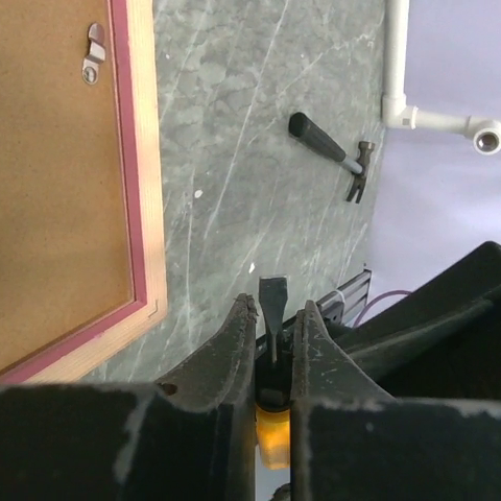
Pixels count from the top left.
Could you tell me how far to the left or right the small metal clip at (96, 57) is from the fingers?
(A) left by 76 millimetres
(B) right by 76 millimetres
(A) left by 76 millimetres

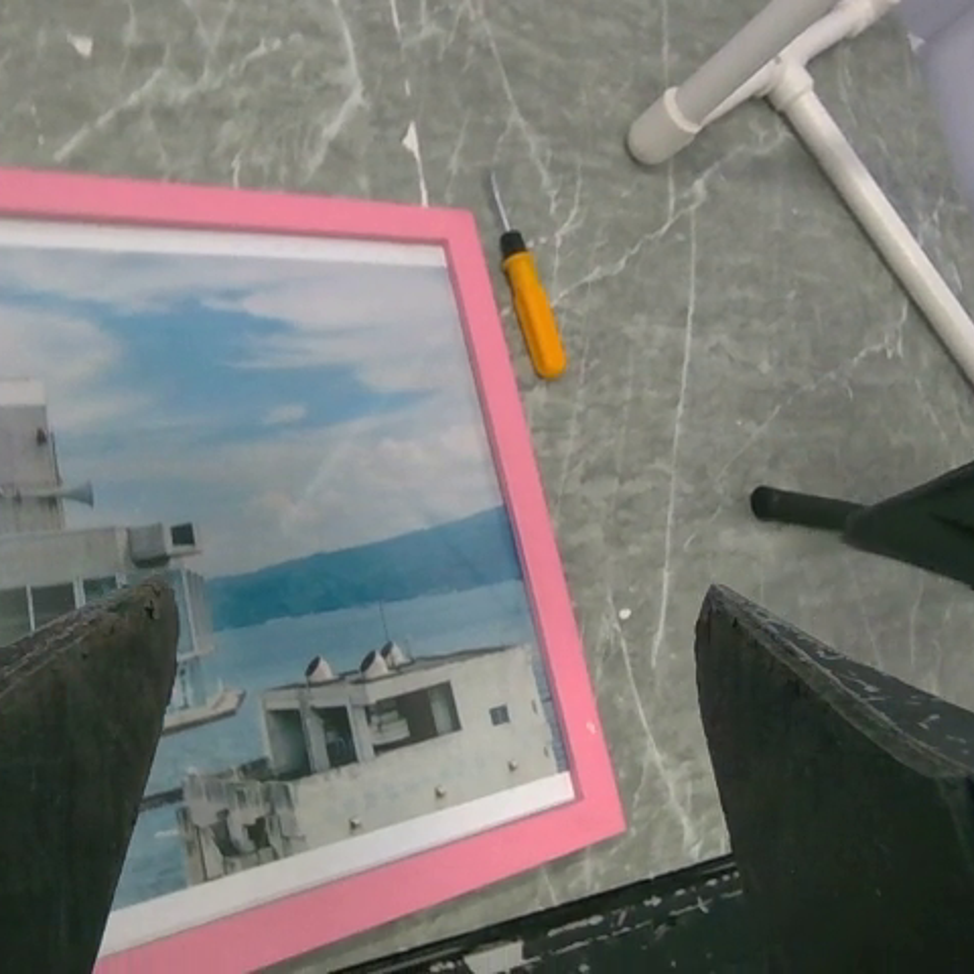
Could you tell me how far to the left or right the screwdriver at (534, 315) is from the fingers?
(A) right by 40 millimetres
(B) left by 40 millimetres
(A) right by 40 millimetres

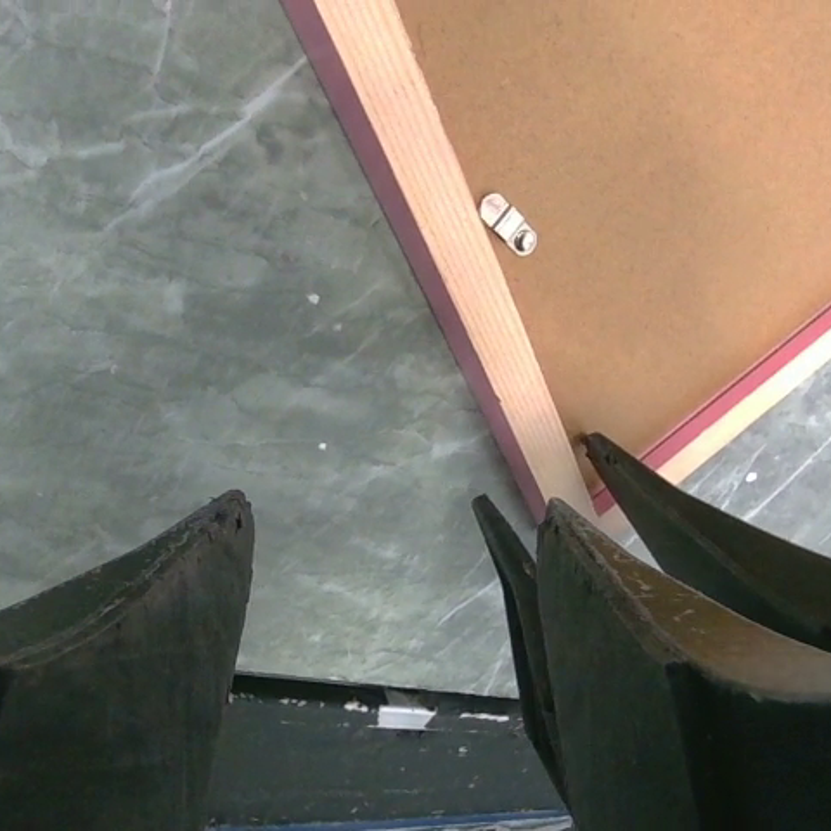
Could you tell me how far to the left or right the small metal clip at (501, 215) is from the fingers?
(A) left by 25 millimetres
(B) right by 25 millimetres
(B) right by 25 millimetres

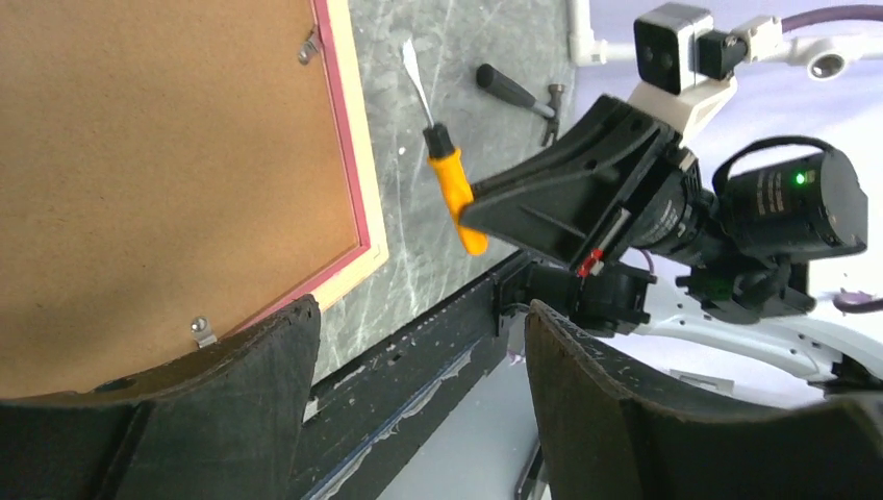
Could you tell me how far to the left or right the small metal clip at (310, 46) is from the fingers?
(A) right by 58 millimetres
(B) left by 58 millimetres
(B) left by 58 millimetres

